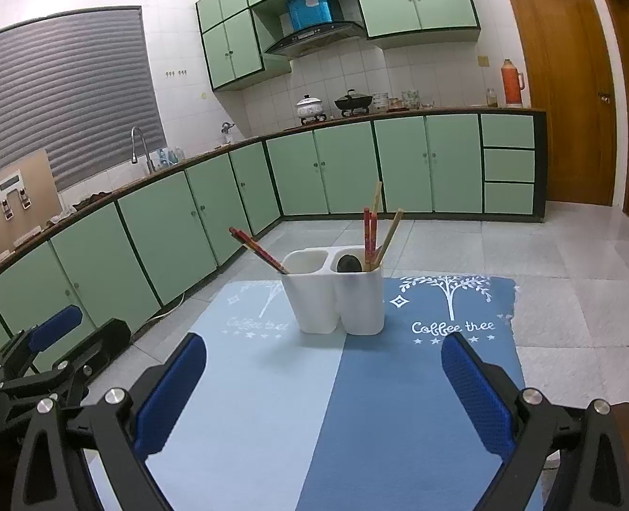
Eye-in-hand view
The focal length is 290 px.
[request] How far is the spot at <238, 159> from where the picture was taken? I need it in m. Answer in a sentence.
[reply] The spot at <238, 159> appears at a camera distance of 2.054 m.
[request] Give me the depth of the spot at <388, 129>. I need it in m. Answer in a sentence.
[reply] The estimated depth of the spot at <388, 129> from the camera is 1.796 m.
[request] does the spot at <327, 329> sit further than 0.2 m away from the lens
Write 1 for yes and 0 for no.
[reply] 1
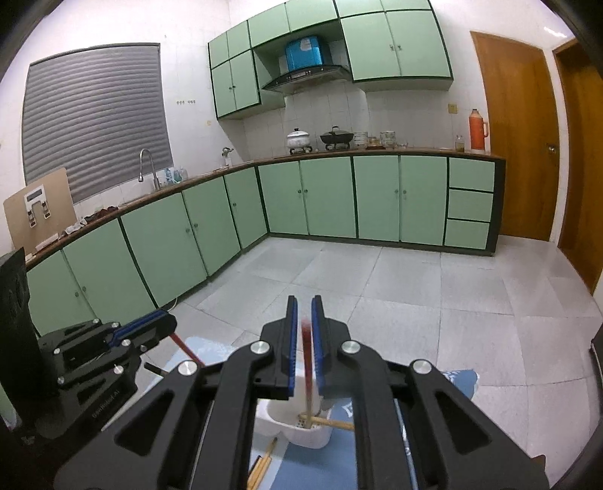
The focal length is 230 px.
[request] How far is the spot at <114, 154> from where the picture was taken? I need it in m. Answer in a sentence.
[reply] The spot at <114, 154> appears at a camera distance of 1.316 m.
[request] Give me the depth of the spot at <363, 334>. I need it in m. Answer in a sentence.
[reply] The estimated depth of the spot at <363, 334> from the camera is 1.071 m.
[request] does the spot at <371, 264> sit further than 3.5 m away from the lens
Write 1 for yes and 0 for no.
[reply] 0
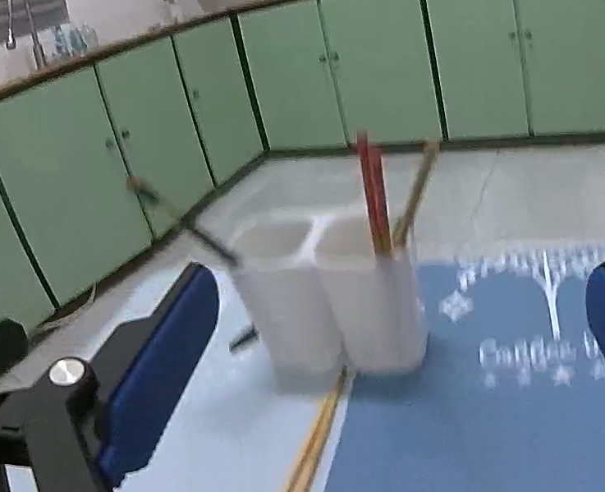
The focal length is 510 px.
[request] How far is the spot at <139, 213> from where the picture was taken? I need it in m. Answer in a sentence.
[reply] The spot at <139, 213> appears at a camera distance of 1.846 m.
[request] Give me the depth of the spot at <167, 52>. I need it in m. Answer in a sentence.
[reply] The estimated depth of the spot at <167, 52> from the camera is 1.906 m.
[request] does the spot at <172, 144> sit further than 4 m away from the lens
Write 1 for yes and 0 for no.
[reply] 0
